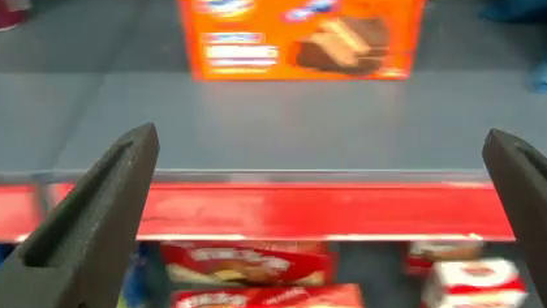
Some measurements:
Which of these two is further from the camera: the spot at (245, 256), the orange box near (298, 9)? The spot at (245, 256).
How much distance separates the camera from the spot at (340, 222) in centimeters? Around 28.5 centimetres.
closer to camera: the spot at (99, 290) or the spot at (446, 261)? The spot at (99, 290).
